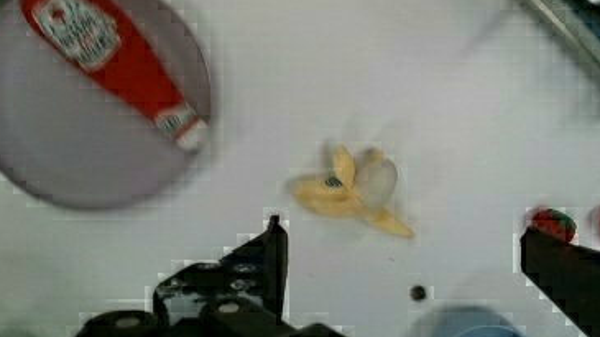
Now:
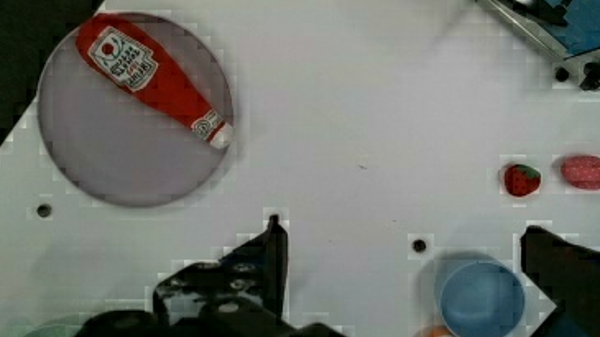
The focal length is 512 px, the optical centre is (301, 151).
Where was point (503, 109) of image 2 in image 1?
[540, 140]
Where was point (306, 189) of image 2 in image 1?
[289, 211]
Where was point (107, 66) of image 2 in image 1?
[56, 35]
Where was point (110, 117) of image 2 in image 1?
[58, 97]
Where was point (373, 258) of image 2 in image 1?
[362, 304]
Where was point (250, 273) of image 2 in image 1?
on the gripper
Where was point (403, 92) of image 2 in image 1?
[420, 107]
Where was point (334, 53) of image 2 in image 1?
[342, 49]
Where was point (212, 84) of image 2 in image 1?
[188, 71]
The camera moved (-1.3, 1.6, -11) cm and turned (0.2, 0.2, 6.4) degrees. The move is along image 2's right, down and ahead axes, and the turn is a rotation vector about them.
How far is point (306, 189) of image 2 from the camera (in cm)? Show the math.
Same point in image 1: (289, 211)
Lens distortion: small
With the camera's turn undone = (289, 211) rotated by (-0.2, -0.2, -6.4) degrees = (294, 214)
Parallax in y = 214 − 189 = 25 px
Pixels from centre = 214 − 151 = 63 px
Depth = (focal length × move down − pixels from centre × move ahead) / parallax = (512 × 1.6 − 63 × (-11)) / 25 = (819.2 − (-693)) / 25 = 1512.2 / 25 = 60.5 cm
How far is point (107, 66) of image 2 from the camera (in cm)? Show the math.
Same point in image 1: (56, 35)
Lens distortion: small
With the camera's turn undone = (56, 35) rotated by (-0.2, -0.2, -6.4) degrees = (43, 65)
Parallax in x = 43 − 107 = -64 px
Pixels from centre = 43 − 301 = -258 px
Depth = (focal length × move right − pixels from centre × move ahead) / parallax = (512 × (-1.3) − (-258) × (-11)) / (-64) = (-665.6 − 2838) / (-64) = -3503.6 / (-64) = 54.7 cm
